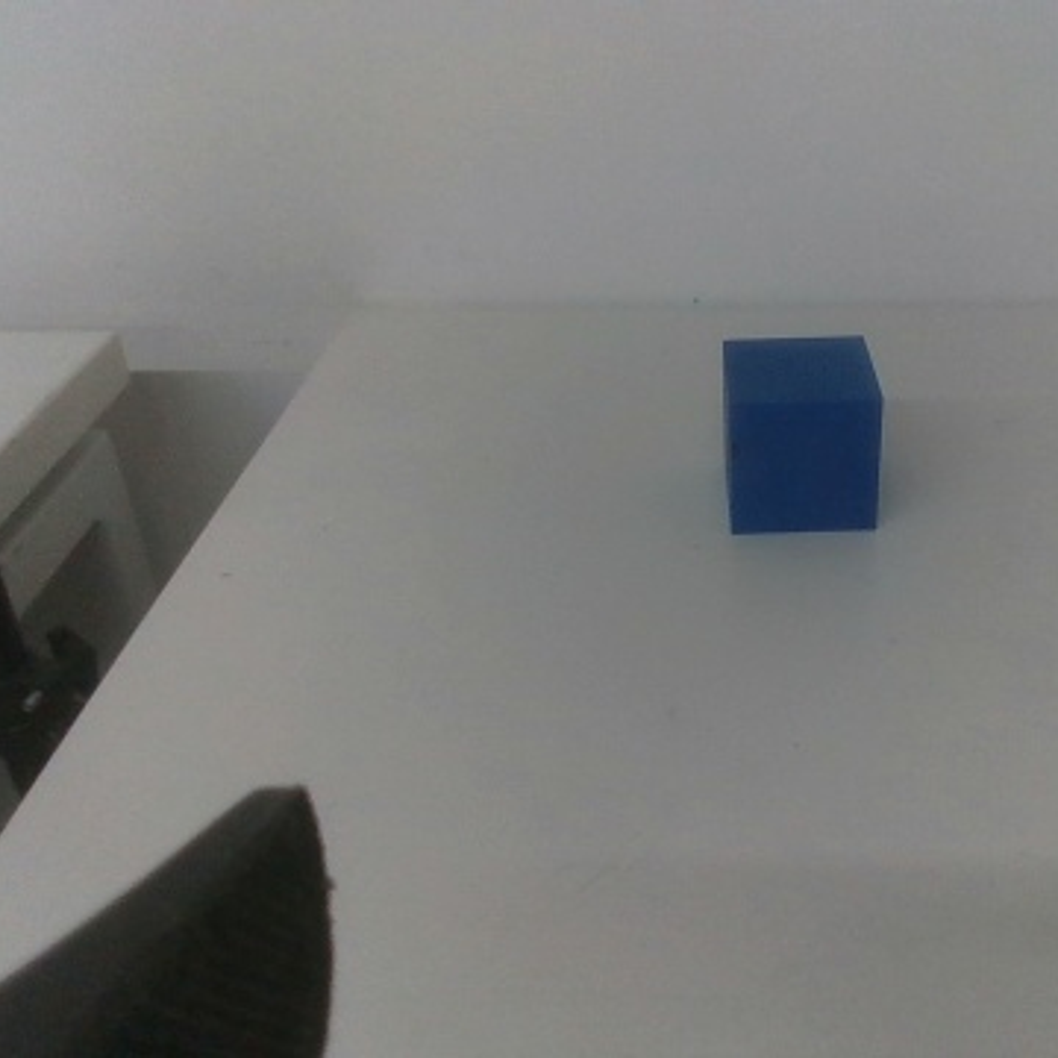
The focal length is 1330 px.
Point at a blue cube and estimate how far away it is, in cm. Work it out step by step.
Position in the image: (800, 380)
Endpoints: (800, 338), (807, 531)
Size in the image = sqrt((807 - 800)**2 + (531 - 338)**2) = 193 px
Physical size ~ 6.7 cm
Depth = focal length * physical size / size in the image = 1330 * 6.7 / 193 = 46.2 cm
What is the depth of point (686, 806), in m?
0.346
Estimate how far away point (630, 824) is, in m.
0.341
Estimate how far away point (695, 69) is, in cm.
58.0
